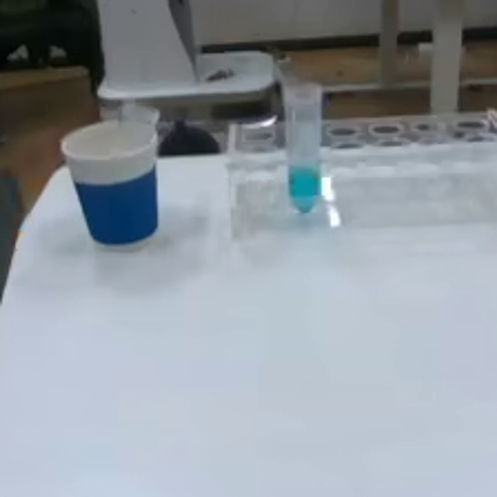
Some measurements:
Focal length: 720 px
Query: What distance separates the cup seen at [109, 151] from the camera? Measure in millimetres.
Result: About 592 mm
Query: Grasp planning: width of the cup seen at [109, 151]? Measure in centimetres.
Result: About 6 cm
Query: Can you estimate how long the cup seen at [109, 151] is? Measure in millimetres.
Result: About 102 mm
